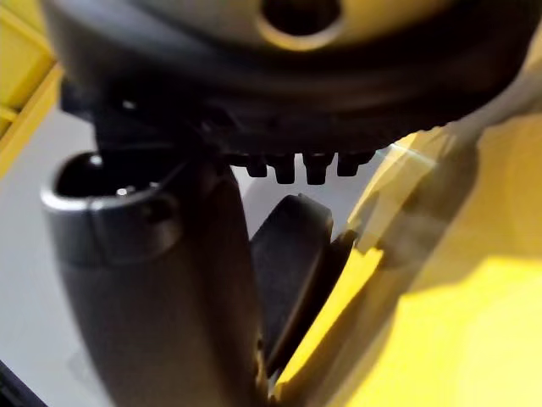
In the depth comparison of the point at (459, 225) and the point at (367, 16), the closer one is the point at (367, 16).
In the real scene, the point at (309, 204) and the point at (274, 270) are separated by 33 millimeters, point to point.
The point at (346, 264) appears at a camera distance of 106 millimeters.
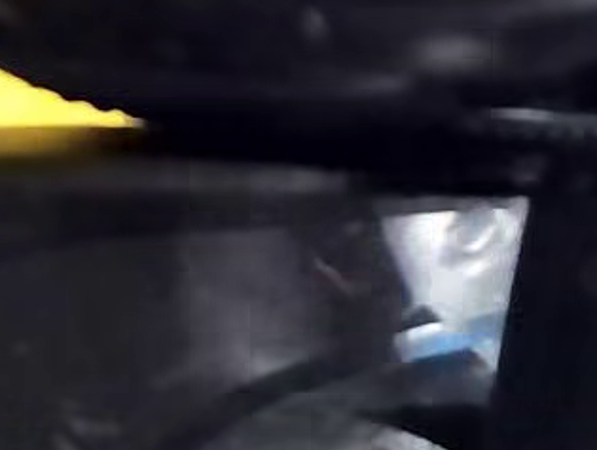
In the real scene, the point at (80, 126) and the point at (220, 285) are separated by 24 millimeters, point to point.
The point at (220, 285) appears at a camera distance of 71 millimeters.
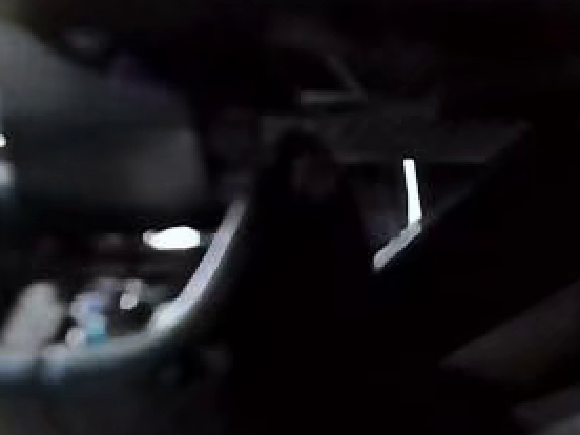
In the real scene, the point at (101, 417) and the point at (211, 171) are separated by 25 millimeters, point to point.
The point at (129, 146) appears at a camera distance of 67 millimeters.
